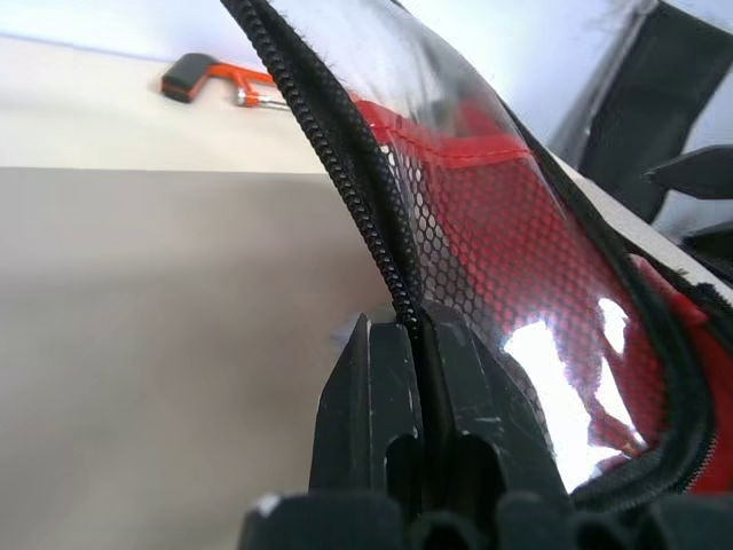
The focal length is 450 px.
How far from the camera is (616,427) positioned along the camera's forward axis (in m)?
0.12

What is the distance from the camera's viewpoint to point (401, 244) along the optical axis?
8.6 cm

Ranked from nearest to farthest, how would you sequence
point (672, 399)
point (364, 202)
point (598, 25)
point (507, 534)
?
point (507, 534)
point (364, 202)
point (672, 399)
point (598, 25)

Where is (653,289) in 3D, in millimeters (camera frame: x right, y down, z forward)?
(106, 5, 165)

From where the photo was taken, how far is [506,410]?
6.4 centimetres

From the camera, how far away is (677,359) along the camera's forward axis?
0.476 feet

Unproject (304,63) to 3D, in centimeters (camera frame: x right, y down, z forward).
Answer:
(-1.1, -3.9, 8.2)

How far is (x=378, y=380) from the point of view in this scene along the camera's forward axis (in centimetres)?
6.7

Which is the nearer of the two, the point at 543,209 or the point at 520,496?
the point at 520,496

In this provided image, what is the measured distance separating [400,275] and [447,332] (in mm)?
15

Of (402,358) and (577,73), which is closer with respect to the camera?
(402,358)

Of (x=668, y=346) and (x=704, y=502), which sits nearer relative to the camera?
(x=704, y=502)

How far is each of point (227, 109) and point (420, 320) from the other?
0.45 metres

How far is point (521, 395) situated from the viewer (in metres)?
0.07

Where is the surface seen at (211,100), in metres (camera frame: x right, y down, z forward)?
(-0.162, -0.184, 0.468)

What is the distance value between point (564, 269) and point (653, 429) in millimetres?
51

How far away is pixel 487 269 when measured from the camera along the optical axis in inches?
5.25

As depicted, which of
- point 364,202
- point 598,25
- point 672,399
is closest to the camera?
point 364,202

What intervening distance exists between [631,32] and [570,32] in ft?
0.51

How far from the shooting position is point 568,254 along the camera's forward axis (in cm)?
14.6

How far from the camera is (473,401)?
0.06 meters

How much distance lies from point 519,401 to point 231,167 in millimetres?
375
